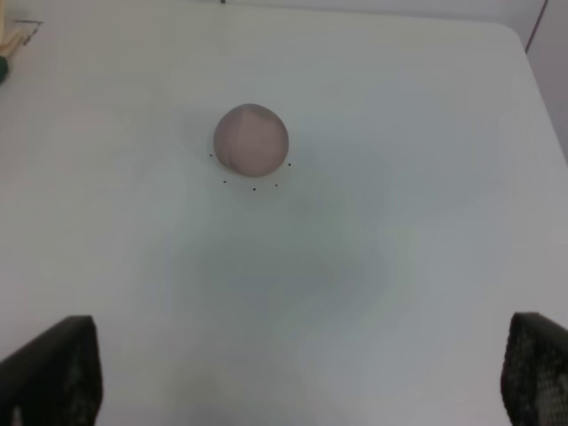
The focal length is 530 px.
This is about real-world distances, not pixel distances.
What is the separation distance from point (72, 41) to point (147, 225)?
1.046ft

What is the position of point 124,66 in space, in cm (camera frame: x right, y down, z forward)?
(-18.0, -17.2, 61.8)

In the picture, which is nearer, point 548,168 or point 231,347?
point 231,347

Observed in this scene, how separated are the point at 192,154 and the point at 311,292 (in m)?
0.19

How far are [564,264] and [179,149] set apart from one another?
0.36m

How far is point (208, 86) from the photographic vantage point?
1.947 feet

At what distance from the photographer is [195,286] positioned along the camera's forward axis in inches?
16.73

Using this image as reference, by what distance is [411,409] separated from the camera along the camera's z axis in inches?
14.28

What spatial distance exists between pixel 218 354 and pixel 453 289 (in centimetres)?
18.9

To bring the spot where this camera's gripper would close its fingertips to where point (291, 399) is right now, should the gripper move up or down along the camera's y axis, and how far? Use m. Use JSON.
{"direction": "down", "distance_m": 0.095}

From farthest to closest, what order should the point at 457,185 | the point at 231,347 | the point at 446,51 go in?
the point at 446,51 → the point at 457,185 → the point at 231,347

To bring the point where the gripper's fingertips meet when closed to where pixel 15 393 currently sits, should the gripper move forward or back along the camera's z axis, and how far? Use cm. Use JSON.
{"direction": "back", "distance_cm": 3.3}

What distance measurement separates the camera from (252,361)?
0.39 metres

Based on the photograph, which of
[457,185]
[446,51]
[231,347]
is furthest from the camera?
[446,51]

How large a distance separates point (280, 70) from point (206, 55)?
92mm

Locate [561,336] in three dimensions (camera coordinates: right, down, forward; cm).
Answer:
(5.3, 2.3, 10.2)

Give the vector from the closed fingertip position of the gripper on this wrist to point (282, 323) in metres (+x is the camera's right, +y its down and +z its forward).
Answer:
(-0.004, 0.050, 0.284)

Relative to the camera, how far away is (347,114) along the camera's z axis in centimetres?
56.2

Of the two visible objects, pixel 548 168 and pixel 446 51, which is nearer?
pixel 548 168

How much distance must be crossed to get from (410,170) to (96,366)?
429 millimetres

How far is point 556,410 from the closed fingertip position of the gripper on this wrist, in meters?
0.05

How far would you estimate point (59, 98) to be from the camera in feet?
1.90

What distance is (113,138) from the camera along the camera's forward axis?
53.8 cm

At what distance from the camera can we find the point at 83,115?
56.0 centimetres

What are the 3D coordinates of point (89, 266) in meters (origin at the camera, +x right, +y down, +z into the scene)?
(-0.157, 0.041, 0.437)

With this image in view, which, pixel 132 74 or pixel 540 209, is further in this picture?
pixel 132 74

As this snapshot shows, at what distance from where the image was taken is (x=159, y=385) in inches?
14.70
